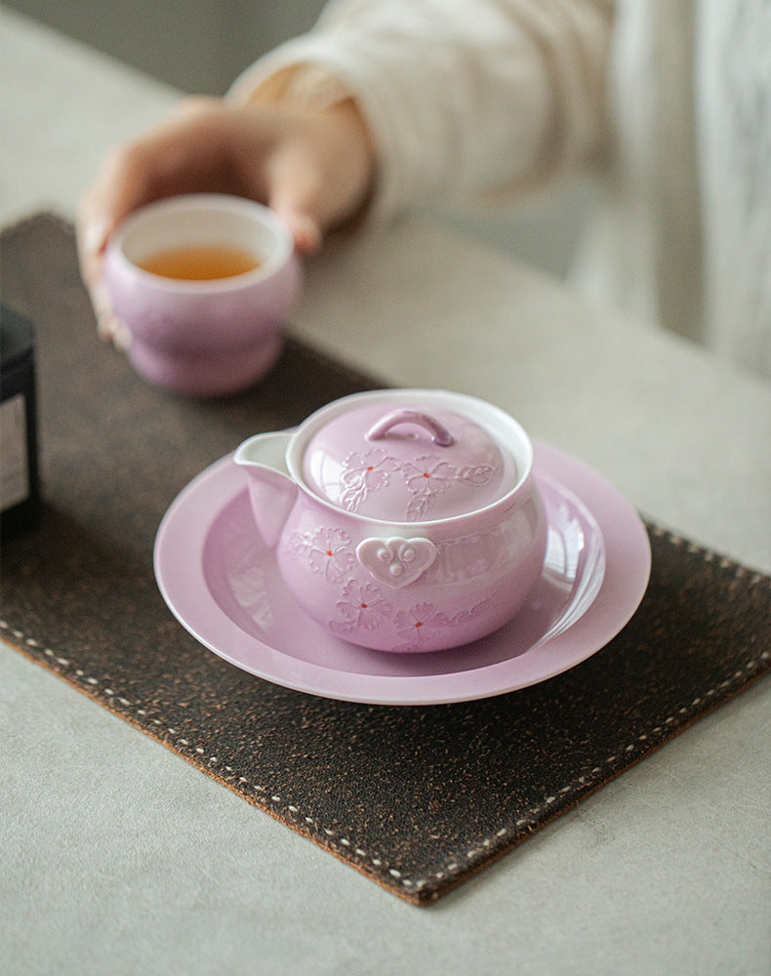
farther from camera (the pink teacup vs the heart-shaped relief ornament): pink teacup
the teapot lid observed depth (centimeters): 49.5
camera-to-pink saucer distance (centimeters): 51.1
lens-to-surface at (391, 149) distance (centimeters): 76.2
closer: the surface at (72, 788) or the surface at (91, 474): surface at (72, 788)
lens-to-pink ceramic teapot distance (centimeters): 48.7
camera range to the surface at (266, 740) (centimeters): 50.7
